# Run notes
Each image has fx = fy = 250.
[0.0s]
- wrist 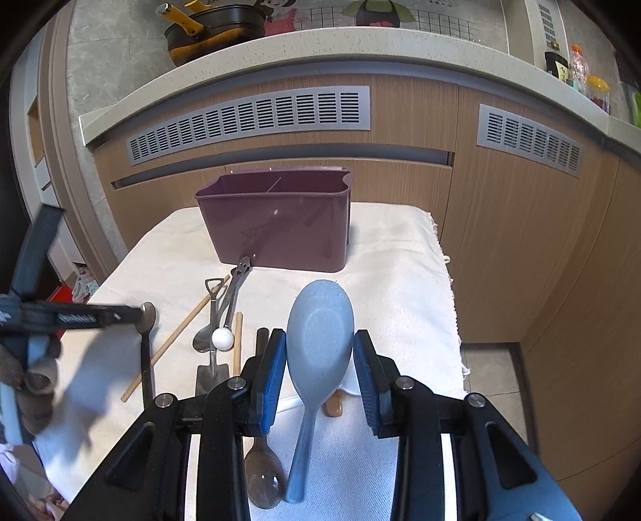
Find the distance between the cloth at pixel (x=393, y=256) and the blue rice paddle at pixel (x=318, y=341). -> 21.7 cm
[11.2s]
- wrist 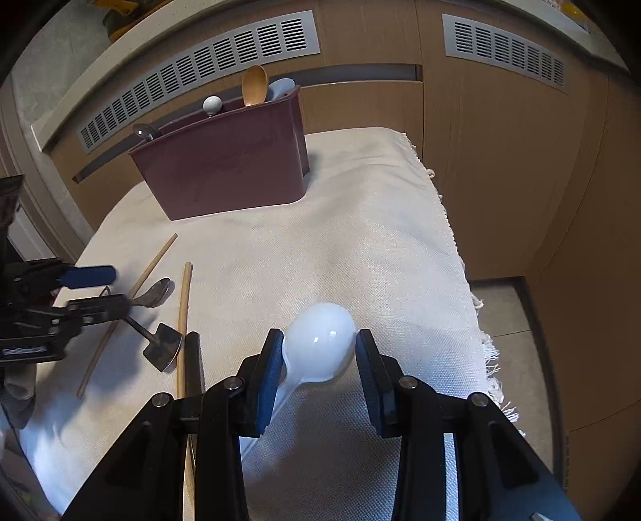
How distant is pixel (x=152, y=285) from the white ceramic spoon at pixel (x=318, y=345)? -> 18.0 cm
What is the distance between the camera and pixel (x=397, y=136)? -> 30.4 cm
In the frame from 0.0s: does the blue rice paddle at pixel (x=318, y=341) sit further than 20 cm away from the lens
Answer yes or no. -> No
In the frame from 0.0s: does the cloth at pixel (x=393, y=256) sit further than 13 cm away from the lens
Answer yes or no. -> Yes
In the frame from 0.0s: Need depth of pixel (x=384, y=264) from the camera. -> 29.2 cm
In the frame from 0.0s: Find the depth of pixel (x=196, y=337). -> 23.2 cm
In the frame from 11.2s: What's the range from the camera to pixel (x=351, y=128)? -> 34.5 cm
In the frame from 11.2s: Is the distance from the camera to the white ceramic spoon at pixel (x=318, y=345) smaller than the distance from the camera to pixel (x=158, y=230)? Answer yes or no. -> Yes
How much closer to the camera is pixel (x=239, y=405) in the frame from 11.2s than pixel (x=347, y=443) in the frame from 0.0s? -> 7.7 cm
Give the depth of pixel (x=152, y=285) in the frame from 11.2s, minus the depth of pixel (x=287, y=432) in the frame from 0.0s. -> 3.8 cm
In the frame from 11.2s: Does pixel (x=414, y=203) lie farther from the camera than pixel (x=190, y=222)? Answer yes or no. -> No
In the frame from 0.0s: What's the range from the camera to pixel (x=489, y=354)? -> 70.1 cm
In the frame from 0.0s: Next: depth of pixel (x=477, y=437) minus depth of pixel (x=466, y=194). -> -34.0 cm
